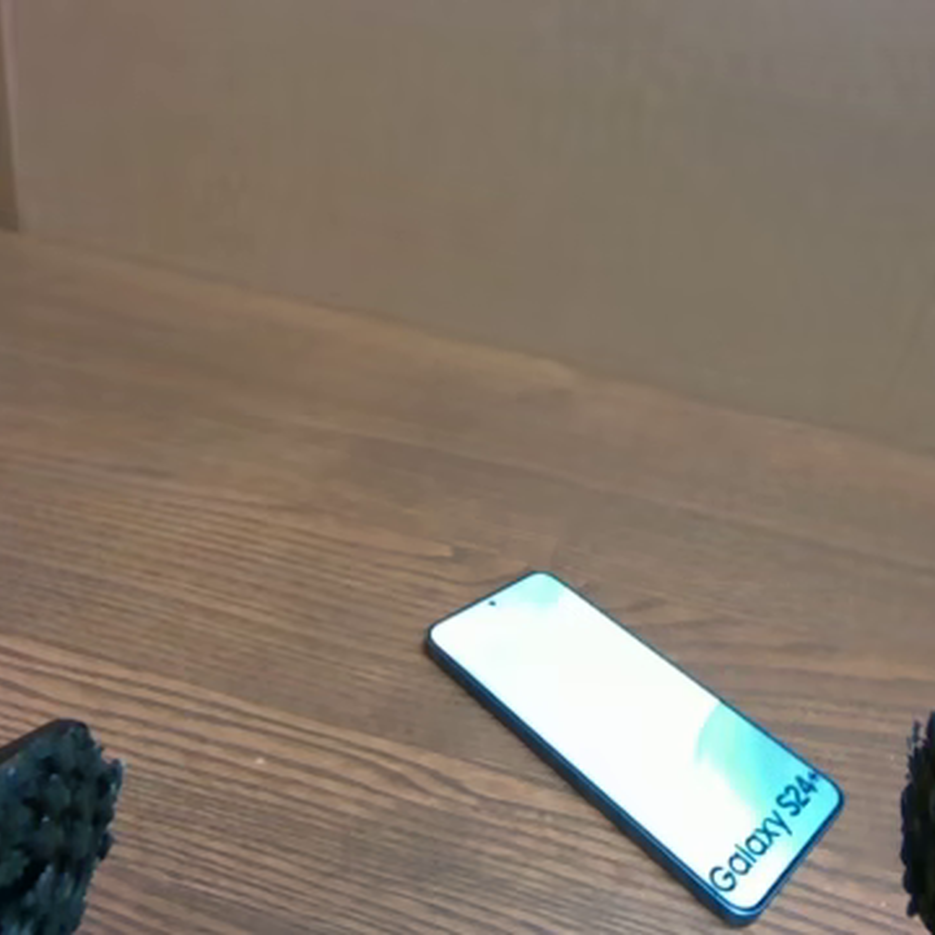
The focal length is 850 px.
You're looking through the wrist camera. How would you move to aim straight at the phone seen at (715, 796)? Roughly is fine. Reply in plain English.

Centering the claw on the phone seen at (715, 796) means moving it 7 cm right and 16 cm down.

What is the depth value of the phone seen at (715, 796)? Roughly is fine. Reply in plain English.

The phone seen at (715, 796) has a depth from the camera of 30 cm.

